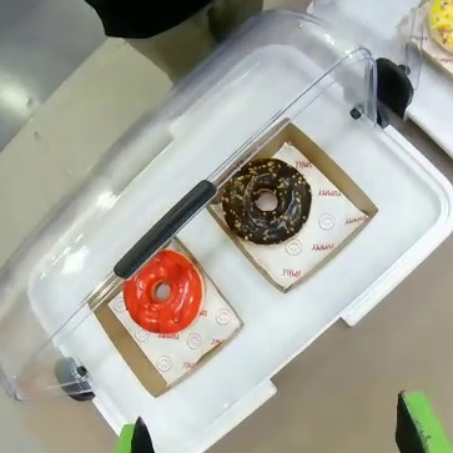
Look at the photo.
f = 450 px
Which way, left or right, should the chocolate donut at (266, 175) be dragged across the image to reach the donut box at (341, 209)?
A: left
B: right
B
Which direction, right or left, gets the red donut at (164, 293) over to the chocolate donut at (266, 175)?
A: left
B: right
B
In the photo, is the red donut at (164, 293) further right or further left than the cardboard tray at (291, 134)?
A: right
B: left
B
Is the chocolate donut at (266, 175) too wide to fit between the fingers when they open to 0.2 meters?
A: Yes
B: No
B
